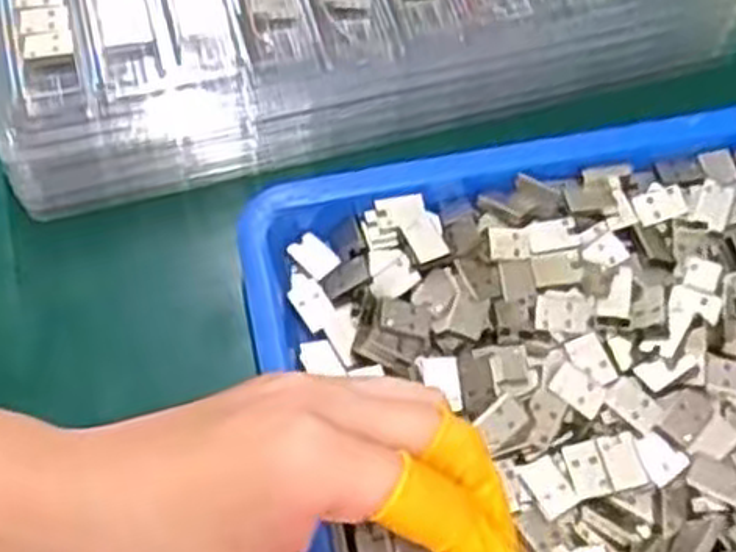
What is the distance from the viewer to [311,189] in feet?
1.245

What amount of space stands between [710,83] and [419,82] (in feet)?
0.429

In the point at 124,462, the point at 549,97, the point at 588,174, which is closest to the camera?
the point at 124,462

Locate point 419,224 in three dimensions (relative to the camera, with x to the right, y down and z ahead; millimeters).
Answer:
(18, -19, 380)

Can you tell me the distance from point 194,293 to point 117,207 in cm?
4.9

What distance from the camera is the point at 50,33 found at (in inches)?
14.39

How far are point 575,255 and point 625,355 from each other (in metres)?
0.039

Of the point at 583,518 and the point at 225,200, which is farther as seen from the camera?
the point at 225,200

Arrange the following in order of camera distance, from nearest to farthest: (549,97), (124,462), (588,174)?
(124,462) → (588,174) → (549,97)

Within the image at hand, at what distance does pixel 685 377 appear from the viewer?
360 millimetres

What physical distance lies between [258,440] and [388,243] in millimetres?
140

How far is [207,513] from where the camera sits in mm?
254

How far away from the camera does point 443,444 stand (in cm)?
28.1

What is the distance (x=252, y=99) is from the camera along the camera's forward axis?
0.373 metres

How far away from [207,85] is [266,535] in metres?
0.173

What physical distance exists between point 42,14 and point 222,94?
0.074m

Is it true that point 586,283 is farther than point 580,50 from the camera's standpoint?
No

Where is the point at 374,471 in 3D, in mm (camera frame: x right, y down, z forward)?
(1, 48, 258)

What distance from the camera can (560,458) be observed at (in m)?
0.352

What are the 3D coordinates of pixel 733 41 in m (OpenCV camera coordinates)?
(0.146, -0.095, 0.423)

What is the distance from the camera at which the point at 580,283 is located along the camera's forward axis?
0.368m

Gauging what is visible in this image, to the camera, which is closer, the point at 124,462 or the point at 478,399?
the point at 124,462

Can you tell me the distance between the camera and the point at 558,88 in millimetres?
424
